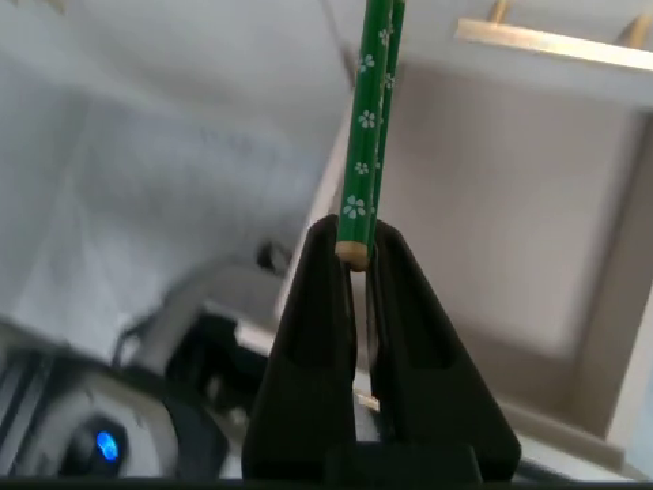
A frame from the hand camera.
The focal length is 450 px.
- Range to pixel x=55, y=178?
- 112.3 centimetres.
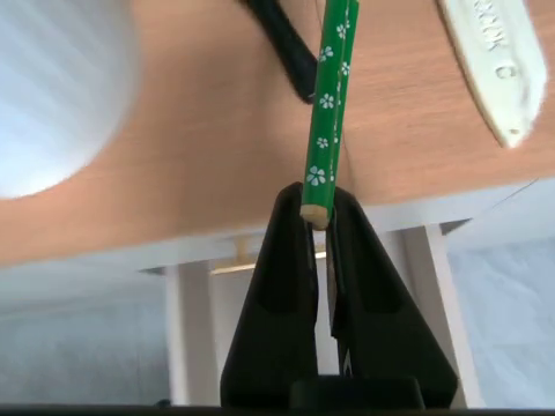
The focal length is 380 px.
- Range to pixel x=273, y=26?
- 21.8 centimetres.
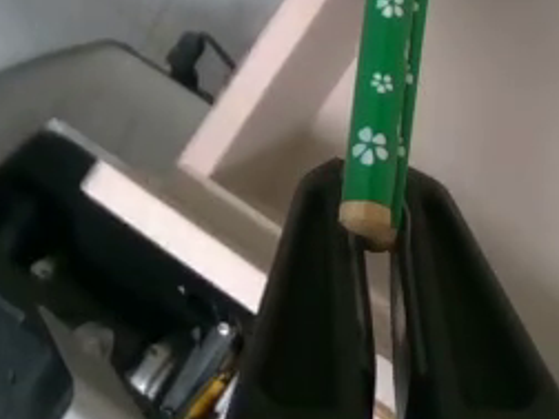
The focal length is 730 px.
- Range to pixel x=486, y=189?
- 45.6 centimetres.
